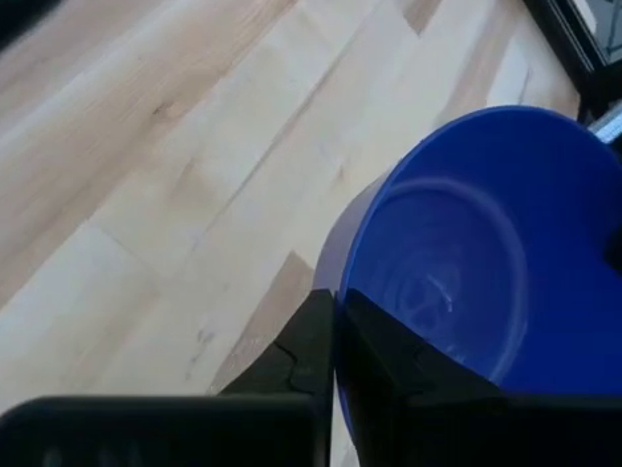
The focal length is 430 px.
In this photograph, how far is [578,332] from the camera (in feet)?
0.502

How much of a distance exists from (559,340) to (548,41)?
0.499m

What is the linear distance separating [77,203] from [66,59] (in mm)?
66

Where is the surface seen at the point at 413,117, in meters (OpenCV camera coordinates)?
(0.078, -0.089, 0.332)

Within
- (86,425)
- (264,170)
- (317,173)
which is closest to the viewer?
(86,425)

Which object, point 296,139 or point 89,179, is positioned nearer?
point 89,179

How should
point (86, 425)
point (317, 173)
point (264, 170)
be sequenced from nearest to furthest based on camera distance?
point (86, 425) → point (264, 170) → point (317, 173)

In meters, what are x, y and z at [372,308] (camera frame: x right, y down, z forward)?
(0.013, 0.016, 0.093)

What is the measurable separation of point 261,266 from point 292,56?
13.5 cm

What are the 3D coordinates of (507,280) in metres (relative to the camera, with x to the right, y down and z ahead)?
(0.075, 0.018, 0.166)

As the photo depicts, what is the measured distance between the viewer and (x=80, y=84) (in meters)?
0.188

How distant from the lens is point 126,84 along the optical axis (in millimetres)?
200

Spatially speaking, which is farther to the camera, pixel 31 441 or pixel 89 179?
pixel 89 179

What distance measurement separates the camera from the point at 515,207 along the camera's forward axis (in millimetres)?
159

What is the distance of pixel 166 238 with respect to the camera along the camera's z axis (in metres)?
0.199

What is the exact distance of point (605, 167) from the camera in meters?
0.140

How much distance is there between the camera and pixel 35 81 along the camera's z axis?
17.7cm

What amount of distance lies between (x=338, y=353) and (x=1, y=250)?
5.60 inches

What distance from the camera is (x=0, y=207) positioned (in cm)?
16.1

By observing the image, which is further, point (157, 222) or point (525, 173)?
point (157, 222)

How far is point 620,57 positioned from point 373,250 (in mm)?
571

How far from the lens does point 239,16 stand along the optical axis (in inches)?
9.79

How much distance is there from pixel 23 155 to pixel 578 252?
216mm
